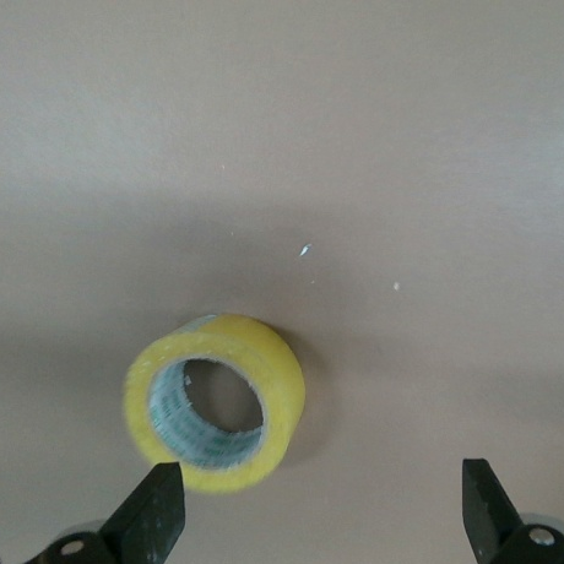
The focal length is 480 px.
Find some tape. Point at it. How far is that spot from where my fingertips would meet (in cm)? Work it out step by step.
Where the fingertips would meet: pixel (323, 468), depth ≈ 16.4 cm
Tape: pixel (220, 460), depth ≈ 31.0 cm
Ahead = object depth − fingertip depth = 31.0 − 16.4 = 14.6 cm
Right of the fingertips ≈ -7.8 cm
Down from the fingertips ≈ 4.8 cm
Total distance = √(ahead² + right² + down²) = √(14.6² + (-7.8)² + 4.8²) = 17.2 cm
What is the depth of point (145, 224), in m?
0.318
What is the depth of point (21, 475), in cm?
36.5
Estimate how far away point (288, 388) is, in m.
0.298
